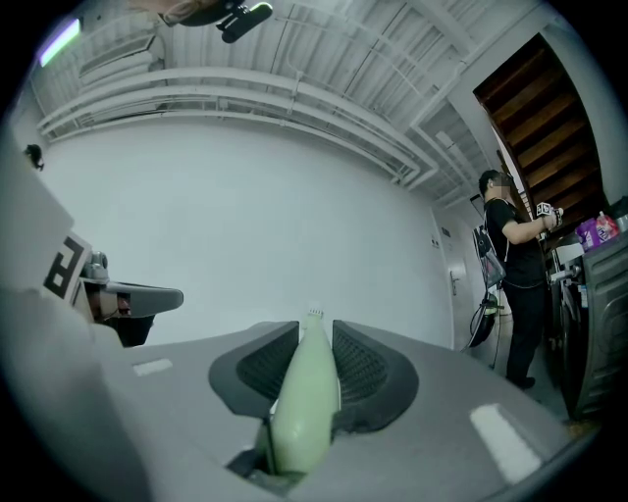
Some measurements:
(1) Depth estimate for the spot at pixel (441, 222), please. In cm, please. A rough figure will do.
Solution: 187 cm
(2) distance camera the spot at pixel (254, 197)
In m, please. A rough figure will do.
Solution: 0.88 m
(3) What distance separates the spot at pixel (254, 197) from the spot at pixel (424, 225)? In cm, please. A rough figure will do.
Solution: 189 cm
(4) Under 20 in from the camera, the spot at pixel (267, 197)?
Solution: No
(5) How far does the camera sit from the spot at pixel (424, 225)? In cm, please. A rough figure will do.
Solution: 160 cm
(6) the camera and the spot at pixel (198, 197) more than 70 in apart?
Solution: No
